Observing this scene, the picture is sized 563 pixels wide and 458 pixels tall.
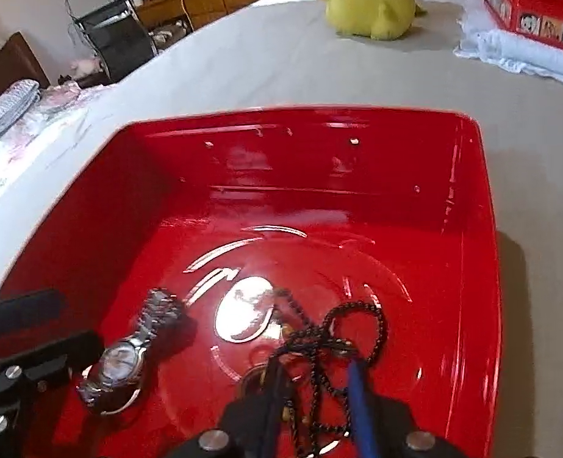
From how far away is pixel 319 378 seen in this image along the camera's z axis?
16.7 centimetres

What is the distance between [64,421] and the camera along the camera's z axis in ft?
0.59

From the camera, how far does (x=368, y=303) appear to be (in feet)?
0.62

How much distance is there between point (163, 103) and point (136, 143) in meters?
0.20

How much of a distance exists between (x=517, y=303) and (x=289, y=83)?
32.9cm

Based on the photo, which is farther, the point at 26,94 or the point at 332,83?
the point at 26,94

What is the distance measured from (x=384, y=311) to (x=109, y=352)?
156 millimetres

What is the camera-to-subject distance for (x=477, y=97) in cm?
31.7

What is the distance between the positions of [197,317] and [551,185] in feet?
0.85

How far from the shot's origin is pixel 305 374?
170 mm

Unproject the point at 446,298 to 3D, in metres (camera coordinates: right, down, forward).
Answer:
(0.087, 0.036, 0.182)

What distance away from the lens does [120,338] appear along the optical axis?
0.21m

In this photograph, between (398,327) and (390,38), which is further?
(390,38)

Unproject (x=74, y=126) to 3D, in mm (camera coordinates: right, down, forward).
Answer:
(-320, -166, 500)

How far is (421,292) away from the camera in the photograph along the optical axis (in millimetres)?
188

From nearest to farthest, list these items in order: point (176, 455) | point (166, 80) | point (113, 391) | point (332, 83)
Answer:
point (176, 455) → point (113, 391) → point (332, 83) → point (166, 80)

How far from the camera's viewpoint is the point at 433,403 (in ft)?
0.48

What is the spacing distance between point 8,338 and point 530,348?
287 mm

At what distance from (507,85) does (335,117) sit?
25.8cm

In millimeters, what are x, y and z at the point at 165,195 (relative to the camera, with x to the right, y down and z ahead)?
(-93, -29, 291)

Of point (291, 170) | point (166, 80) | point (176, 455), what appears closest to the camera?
point (176, 455)

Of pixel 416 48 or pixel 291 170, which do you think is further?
pixel 416 48

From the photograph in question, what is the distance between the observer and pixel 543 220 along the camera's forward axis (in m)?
0.20
